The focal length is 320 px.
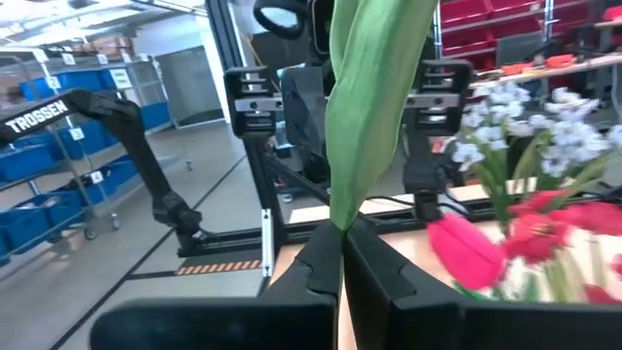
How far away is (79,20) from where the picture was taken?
388.4 centimetres

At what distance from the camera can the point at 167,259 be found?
100.15 inches

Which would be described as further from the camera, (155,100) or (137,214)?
(155,100)

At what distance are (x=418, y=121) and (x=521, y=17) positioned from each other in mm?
4555

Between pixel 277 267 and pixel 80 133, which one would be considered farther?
pixel 80 133

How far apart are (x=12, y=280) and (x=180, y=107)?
309.1 cm

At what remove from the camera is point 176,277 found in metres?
2.267

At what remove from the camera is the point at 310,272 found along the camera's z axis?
0.221 ft

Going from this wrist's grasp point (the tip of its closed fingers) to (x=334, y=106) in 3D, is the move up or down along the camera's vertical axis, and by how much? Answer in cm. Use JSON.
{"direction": "up", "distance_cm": 4.0}

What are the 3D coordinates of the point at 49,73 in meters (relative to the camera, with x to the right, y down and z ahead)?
(-2.478, -0.976, 2.930)

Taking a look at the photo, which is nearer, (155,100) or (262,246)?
(262,246)

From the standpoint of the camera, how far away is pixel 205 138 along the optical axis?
5.523 metres

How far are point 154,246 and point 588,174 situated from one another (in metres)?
3.075

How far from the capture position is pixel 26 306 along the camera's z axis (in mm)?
2315

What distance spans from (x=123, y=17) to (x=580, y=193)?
5.314 m

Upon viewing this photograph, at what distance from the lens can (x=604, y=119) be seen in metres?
3.265

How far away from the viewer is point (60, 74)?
9.881ft

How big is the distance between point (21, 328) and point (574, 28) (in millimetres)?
5862

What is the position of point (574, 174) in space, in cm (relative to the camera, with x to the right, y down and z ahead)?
(32.7, -0.4, 38.9)

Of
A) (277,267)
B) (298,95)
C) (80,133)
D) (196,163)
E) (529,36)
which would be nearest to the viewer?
(298,95)

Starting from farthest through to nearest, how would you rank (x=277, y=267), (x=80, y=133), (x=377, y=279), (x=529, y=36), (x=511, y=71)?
(x=529, y=36) → (x=80, y=133) → (x=511, y=71) → (x=277, y=267) → (x=377, y=279)

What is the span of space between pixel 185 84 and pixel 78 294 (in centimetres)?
355.6

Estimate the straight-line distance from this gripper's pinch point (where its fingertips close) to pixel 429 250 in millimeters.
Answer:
605

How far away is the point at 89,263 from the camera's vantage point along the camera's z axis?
2757 mm

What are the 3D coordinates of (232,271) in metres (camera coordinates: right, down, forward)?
(-0.556, 0.654, 2.180)

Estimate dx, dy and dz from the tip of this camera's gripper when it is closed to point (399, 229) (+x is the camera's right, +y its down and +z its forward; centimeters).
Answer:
(19.1, 10.3, 62.2)

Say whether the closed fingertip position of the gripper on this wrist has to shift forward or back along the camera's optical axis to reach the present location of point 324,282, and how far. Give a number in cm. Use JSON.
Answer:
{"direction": "back", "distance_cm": 4.6}
